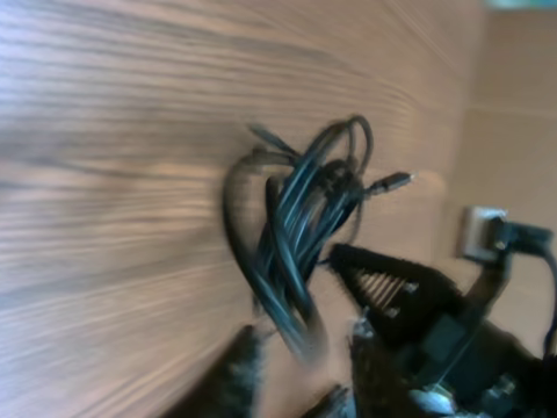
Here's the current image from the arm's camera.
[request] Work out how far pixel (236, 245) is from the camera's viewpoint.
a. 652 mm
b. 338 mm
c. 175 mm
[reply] b
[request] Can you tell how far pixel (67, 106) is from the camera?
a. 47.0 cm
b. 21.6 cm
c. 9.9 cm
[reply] b
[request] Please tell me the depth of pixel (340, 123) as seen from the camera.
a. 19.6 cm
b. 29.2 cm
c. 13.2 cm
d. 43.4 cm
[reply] d
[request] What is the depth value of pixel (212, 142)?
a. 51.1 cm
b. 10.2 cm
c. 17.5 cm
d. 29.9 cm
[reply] d
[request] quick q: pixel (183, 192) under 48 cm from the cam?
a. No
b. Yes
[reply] b
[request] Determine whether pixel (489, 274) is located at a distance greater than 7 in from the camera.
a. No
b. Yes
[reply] b
